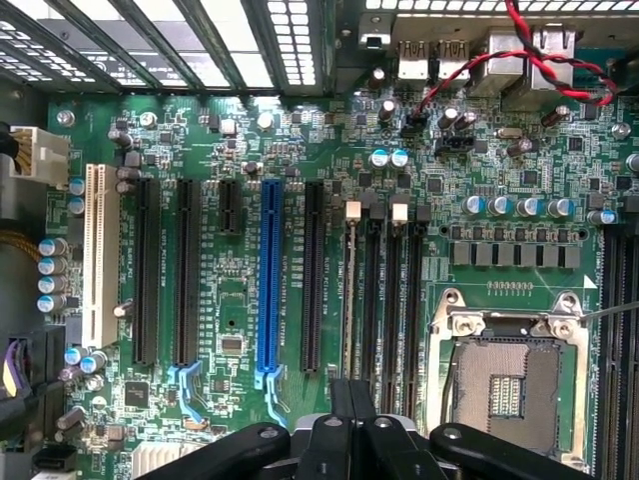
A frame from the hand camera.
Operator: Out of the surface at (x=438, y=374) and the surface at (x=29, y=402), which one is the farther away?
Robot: The surface at (x=438, y=374)
